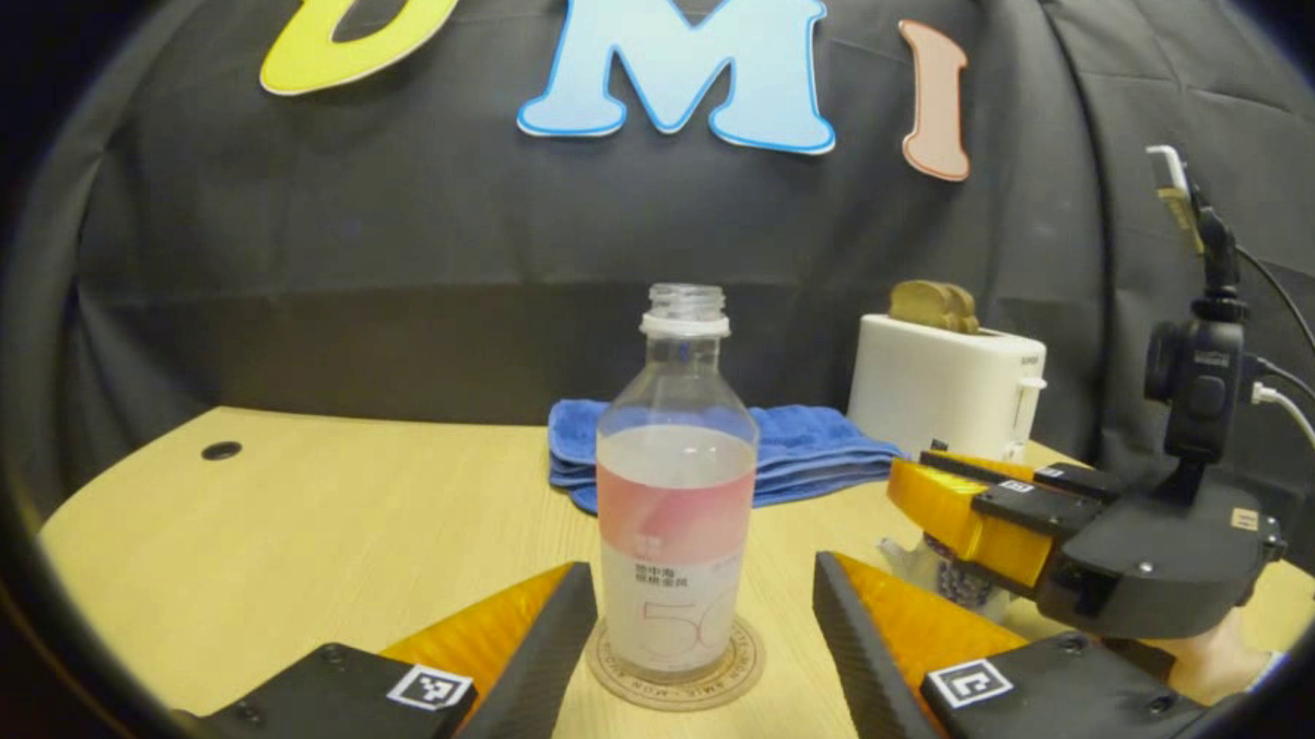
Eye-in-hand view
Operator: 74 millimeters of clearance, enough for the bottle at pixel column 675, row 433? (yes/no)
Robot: yes
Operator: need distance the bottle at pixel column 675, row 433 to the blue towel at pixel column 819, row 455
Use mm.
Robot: 318 millimeters
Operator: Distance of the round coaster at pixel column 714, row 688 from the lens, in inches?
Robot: 7.0 inches
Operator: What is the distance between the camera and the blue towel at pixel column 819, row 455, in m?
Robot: 0.431 meters
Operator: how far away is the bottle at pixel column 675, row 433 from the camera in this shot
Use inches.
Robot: 5.8 inches
